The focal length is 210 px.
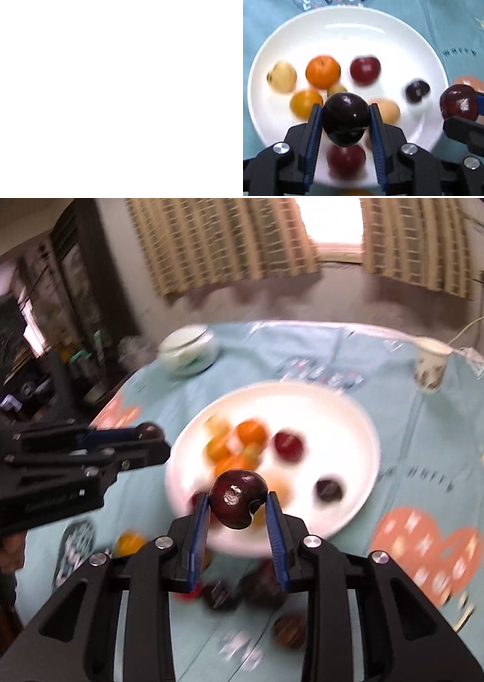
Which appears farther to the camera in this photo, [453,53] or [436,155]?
[453,53]

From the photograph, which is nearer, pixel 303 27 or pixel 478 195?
pixel 478 195

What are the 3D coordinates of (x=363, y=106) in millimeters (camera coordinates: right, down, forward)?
(0, 5, 115)

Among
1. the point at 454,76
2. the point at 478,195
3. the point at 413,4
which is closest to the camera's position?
the point at 478,195

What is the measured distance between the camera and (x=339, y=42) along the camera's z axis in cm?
30.2

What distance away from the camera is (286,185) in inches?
2.72

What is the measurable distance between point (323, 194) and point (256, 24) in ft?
0.900

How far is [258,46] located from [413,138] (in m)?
0.253

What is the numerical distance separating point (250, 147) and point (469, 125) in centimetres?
22.9

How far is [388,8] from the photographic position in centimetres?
36.1

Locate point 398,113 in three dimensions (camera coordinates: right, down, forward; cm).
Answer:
(3.9, 1.8, 23.5)

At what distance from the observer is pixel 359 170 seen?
207 mm

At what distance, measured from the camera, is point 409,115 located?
26.8 centimetres

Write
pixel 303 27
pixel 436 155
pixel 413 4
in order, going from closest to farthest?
pixel 436 155 < pixel 303 27 < pixel 413 4

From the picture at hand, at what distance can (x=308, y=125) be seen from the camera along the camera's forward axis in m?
0.098

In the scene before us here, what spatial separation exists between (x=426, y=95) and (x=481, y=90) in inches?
4.91

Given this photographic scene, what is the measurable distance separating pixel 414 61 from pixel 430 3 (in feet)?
0.579

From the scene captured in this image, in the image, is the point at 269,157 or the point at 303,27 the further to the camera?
the point at 303,27

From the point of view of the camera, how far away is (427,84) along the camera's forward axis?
0.262 m

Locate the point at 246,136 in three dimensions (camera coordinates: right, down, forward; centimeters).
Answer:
(-14.1, 5.4, 22.7)

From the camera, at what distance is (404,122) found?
26.3 cm

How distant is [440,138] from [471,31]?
9.25 inches

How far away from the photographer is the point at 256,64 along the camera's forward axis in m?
0.236
